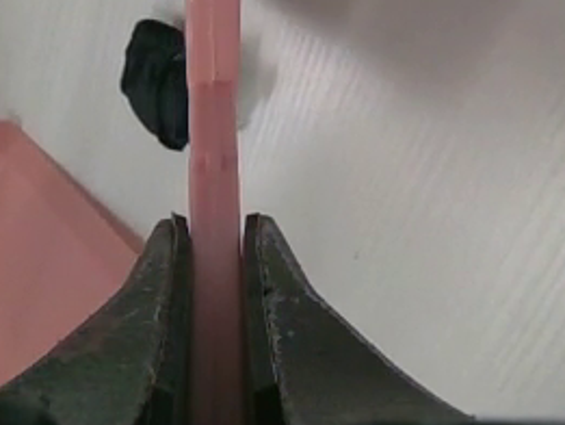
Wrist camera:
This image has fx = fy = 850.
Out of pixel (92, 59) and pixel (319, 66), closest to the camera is pixel (319, 66).
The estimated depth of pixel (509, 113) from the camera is 24.2cm.
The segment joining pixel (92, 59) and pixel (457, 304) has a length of 17.1cm.
